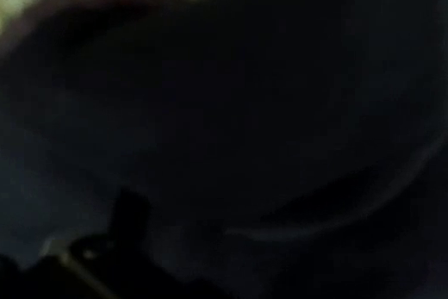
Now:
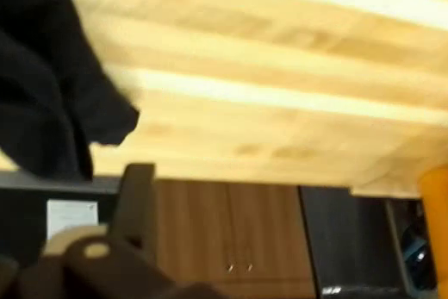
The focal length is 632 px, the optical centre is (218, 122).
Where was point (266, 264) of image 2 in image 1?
out of view
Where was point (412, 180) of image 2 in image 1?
out of view
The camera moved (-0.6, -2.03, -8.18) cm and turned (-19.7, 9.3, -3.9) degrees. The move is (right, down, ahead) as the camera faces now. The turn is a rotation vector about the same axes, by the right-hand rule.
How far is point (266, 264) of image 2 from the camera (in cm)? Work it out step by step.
In image 1: out of view, so can't triangulate
Estimated depth ≈ 272.3 cm
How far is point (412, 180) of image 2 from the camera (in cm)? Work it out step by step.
In image 1: out of view, so can't triangulate
Estimated depth ≈ 76.9 cm
